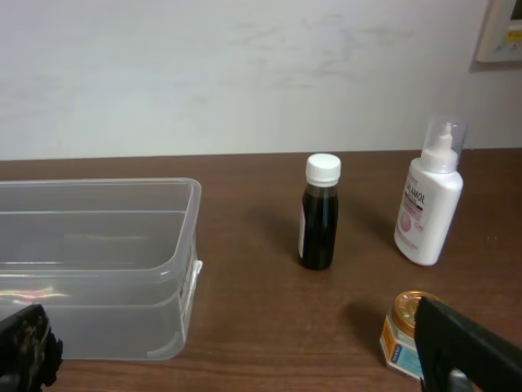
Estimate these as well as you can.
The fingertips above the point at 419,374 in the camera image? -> yes
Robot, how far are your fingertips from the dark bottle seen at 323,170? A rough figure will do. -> 24 centimeters
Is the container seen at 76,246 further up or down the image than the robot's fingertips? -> up
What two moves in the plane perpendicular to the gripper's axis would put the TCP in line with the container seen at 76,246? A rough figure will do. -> left: 15 centimeters, down: 13 centimeters
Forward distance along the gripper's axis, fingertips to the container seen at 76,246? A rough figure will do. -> 24 centimeters
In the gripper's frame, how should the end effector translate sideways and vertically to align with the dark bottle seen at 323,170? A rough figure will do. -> right: 9 centimeters, down: 4 centimeters
